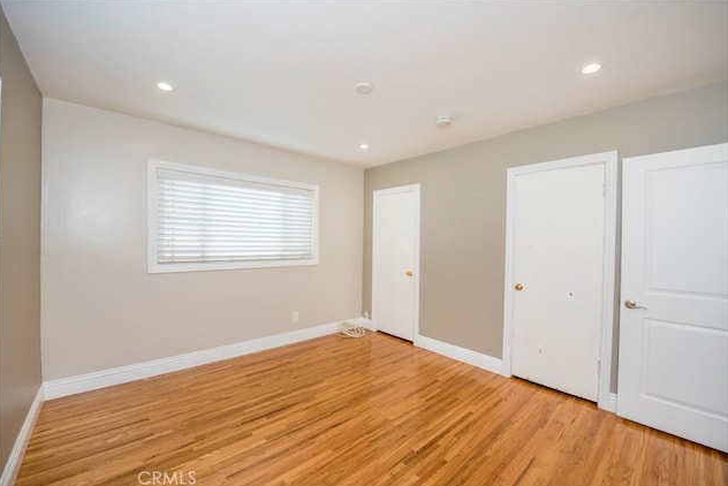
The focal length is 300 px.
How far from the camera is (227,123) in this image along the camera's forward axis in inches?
118

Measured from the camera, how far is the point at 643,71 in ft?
6.60

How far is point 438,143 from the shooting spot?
11.6 ft

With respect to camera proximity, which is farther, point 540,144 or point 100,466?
point 540,144

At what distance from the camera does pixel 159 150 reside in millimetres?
3009

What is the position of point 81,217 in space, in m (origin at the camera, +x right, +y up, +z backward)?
(-2.48, 0.23, -2.63)

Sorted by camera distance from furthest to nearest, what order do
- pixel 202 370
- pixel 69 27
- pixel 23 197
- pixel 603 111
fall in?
pixel 202 370, pixel 603 111, pixel 23 197, pixel 69 27

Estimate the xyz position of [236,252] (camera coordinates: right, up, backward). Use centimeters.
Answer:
(-152, -11, -357)

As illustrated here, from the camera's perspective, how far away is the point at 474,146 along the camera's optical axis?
3.45 metres

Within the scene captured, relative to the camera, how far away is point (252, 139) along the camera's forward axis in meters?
3.48

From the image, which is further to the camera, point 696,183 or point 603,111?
point 603,111

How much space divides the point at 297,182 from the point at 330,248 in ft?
3.45

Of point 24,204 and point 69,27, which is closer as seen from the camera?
point 69,27

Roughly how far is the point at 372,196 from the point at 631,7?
11.2ft

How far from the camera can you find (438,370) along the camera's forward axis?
3259 mm

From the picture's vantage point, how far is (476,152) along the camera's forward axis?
343 centimetres

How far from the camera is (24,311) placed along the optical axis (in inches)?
80.8

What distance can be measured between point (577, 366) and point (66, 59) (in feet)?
15.0

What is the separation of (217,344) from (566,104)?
4145 mm

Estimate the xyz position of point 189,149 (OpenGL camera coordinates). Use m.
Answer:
(-1.86, 1.00, -3.19)

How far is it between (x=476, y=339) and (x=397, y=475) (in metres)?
1.96

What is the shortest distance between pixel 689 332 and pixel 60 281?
4931 mm

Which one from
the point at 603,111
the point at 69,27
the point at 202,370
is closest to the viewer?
the point at 69,27
